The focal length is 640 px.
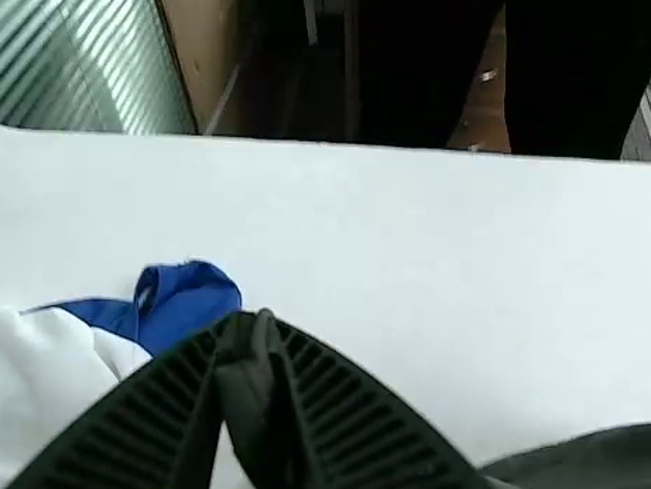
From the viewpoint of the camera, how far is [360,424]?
0.321 ft

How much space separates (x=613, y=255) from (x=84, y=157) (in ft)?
1.520

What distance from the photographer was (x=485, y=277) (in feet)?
1.587

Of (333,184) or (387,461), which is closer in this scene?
(387,461)

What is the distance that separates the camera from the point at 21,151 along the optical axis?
60.2 cm

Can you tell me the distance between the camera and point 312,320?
18.19 inches

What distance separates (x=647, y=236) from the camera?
50.5 cm

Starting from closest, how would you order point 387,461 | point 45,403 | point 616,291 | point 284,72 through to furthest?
point 387,461, point 45,403, point 616,291, point 284,72

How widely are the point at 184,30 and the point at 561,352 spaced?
123.7cm

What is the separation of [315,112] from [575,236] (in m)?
1.508

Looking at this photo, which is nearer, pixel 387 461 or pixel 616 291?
pixel 387 461

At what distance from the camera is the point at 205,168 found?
22.66 inches

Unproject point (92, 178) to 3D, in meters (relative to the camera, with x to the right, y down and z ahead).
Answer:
(-0.212, -0.060, 0.571)

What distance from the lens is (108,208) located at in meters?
0.546

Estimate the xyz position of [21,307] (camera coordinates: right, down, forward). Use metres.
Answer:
(-0.232, 0.048, 0.479)

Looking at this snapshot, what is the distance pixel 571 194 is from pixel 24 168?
19.15 inches

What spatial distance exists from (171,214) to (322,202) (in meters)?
0.129

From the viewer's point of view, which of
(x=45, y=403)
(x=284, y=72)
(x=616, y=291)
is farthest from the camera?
(x=284, y=72)

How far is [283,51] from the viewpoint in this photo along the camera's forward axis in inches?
84.56

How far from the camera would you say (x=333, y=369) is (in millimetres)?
111

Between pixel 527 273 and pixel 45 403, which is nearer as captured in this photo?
pixel 45 403

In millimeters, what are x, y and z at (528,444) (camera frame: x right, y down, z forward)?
(123, 121, 398)

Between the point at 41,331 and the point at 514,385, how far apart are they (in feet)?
1.035
